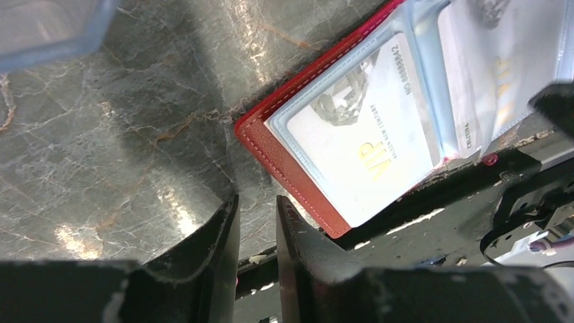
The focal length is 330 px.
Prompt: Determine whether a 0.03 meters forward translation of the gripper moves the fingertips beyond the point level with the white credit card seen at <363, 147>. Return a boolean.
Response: True

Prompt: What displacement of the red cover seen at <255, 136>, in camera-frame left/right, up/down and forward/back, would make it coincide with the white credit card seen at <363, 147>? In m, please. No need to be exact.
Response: 0.05 meters to the right / 0.00 meters down / 0.02 meters forward

